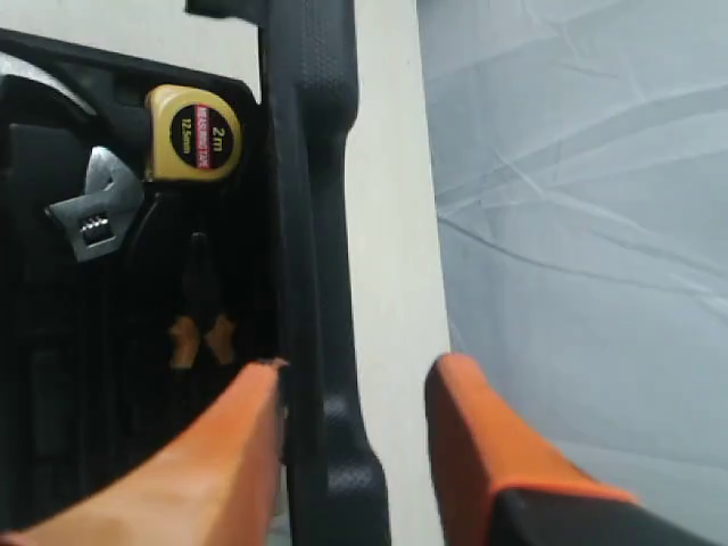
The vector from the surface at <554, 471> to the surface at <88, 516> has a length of 5.8 centimetres.
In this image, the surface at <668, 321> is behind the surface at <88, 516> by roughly 41.8 centimetres.
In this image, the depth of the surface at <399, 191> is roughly 52.8 centimetres.
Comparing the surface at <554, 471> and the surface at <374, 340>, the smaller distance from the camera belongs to the surface at <554, 471>.
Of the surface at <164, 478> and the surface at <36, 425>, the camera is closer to the surface at <164, 478>.
